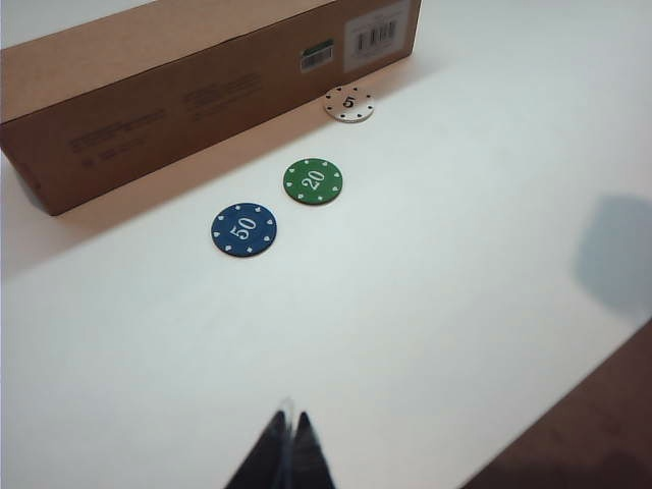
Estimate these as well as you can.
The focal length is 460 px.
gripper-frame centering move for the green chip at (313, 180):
1cm to the left / 3cm down
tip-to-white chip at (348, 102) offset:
2cm to the right / 1cm up / 29cm forward
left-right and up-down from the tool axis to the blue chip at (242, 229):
5cm to the left / 4cm down
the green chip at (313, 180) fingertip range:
22cm
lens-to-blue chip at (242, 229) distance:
27cm
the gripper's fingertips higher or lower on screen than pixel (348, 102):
lower
